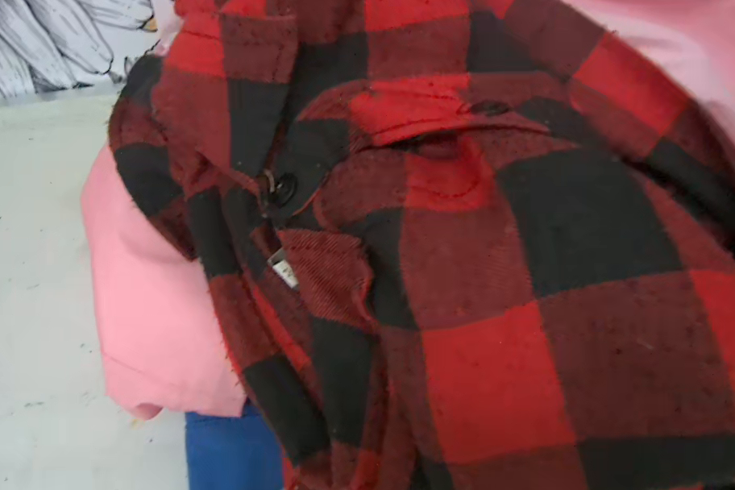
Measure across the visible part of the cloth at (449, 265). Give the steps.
Actual size ≈ 19.1 cm
Opposite edges: (266, 418), (671, 81)
Size in pixels = √((671 - 266)² + (418 - 81)²) = 527 px
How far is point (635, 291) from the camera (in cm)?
14.4
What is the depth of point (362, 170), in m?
0.188
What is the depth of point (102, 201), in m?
0.278
